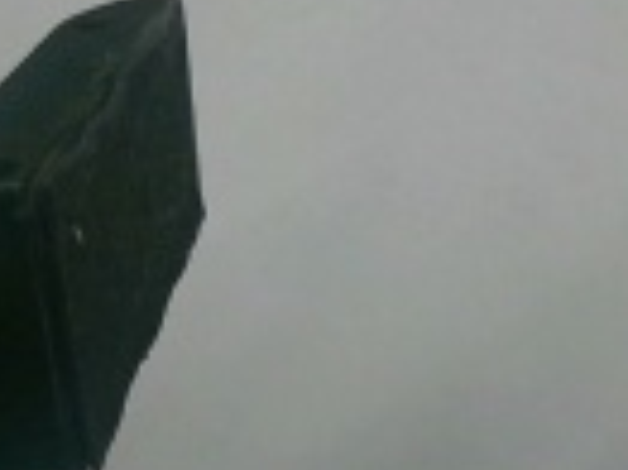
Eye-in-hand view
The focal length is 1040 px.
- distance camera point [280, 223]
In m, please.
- 0.187 m
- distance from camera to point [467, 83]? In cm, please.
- 20.5 cm
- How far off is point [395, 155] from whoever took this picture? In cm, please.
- 19.5 cm
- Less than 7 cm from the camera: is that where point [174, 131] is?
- no
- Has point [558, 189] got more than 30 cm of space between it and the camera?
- no
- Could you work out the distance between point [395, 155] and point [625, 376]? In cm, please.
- 5.9 cm
